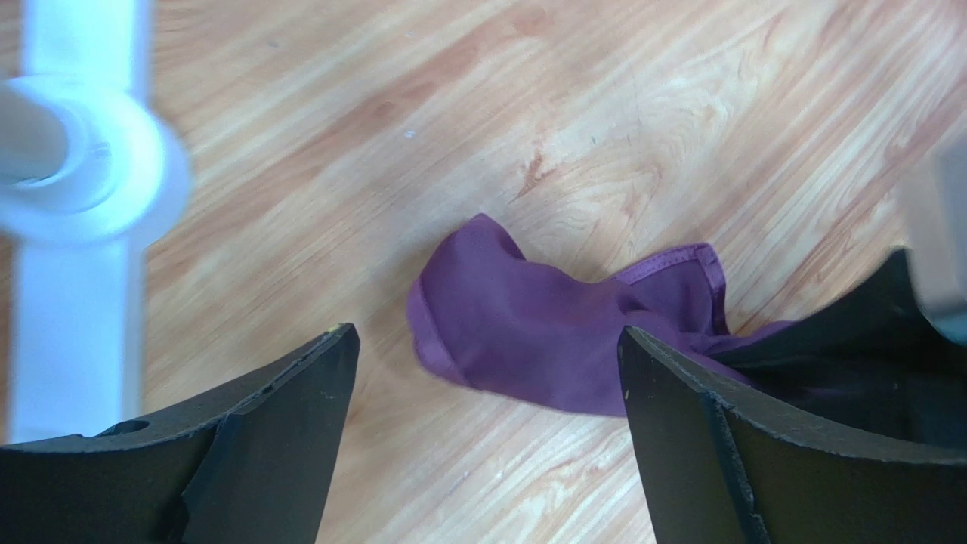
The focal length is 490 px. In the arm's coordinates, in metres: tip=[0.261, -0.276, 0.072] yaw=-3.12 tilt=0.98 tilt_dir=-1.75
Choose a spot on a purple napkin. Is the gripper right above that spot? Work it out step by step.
Purple napkin: pixel (515, 326)
Spot straight below the gripper: (455, 333)
Gap right in the picture ~ 0.022 m
Gap up in the picture ~ 0.003 m
Picture right, in the arm's axes = (cos(yaw), sin(yaw)) = (cos(-3.12), sin(-3.12)) = (-1.000, -0.022)
Picture up, in the arm's axes = (-sin(yaw), cos(yaw)) = (0.022, -1.000)
Move = gap right * picture right + gap up * picture up = 0.022 * (-1.000, -0.022) + 0.003 * (0.022, -1.000) = (-0.022, -0.003) m
New position = tip + move = (0.261, -0.276) + (-0.022, -0.003) = (0.239, -0.279) m
Distance to move = sqrt((-0.022)**2 + (-0.003)**2) = 0.022 m
Lined up (within 0.02 m)? 0.022 >= 0.02, so no
